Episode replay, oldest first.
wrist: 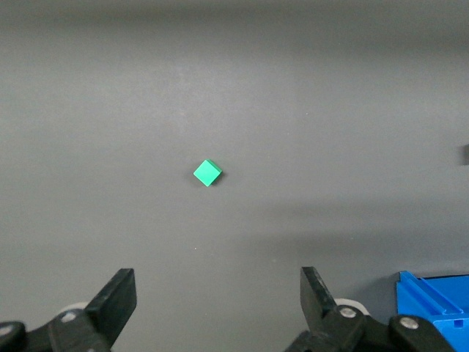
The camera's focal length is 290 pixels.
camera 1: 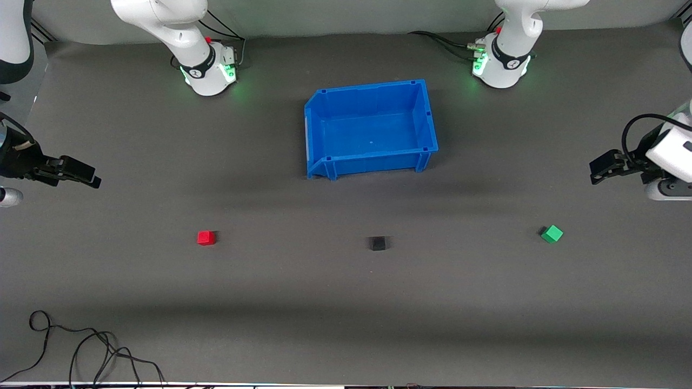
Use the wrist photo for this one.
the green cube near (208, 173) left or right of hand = Left.
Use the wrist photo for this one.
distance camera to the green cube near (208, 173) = 52.3 cm.
